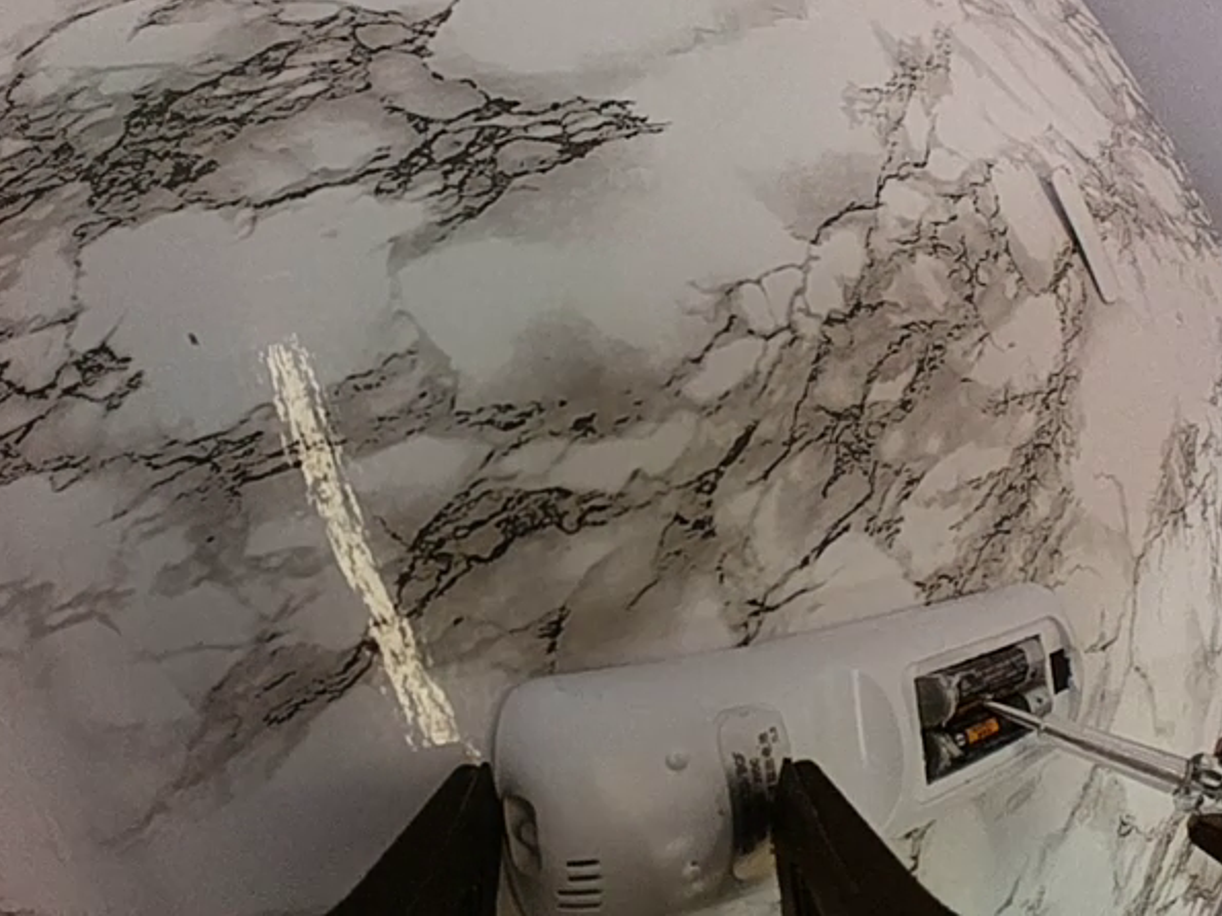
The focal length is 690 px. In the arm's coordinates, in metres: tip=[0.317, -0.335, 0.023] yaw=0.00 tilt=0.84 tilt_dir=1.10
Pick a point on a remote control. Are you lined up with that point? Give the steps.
Remote control: at (760, 754)
Where the gripper would land, going straight down: (636, 798)
Offset right in the image ≈ 0.018 m
Offset up in the image ≈ 0.005 m
Image right, in the arm's axes = (cos(yaw), sin(yaw)) = (cos(0.00), sin(0.00)) = (1.000, 0.000)
Image up, in the arm's axes = (-sin(yaw), cos(yaw)) = (0.000, 1.000)
Move = offset right × image right + offset up × image up = 0.018 × (1.000, 0.000) + 0.005 × (0.000, 1.000) = (0.018, 0.005) m
Goal = tip + move = (0.317, -0.335) + (0.018, 0.005) = (0.335, -0.330) m
Length of the move = √(0.018² + 0.005²) = 0.019 m
Lined up (within 0.02 m)? 0.019 < 0.02, so yes
